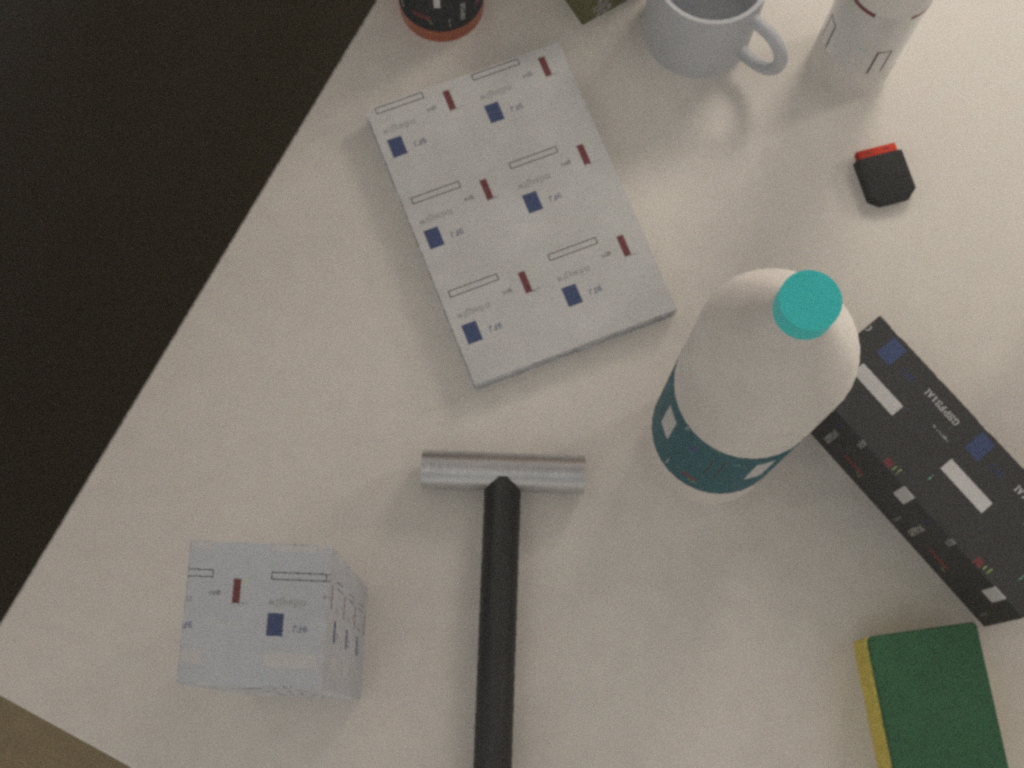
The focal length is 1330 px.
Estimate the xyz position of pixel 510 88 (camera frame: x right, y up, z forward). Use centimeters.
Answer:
(-0.1, 21.7, 97.4)

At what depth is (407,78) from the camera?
0.993m

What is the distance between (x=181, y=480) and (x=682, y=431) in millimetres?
353

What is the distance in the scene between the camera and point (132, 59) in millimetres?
1006

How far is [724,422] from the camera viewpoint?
71.1cm

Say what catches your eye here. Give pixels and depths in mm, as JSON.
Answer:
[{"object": "bottle", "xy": [751, 382], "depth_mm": 671}, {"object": "box", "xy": [933, 474], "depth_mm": 850}]

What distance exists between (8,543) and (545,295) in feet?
1.937

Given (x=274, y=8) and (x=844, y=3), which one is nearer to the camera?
(x=844, y=3)

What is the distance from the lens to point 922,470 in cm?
85.1

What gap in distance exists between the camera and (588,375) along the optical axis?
0.936 metres

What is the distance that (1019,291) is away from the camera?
95.5 cm

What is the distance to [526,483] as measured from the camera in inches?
35.12

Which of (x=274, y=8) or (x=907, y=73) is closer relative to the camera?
(x=907, y=73)

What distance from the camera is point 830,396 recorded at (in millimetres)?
682

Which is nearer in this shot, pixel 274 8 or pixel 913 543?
pixel 913 543

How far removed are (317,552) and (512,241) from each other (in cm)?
32.7

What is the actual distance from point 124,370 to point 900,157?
0.737 m

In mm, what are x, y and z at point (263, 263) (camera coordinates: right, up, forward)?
(-178, 87, 954)
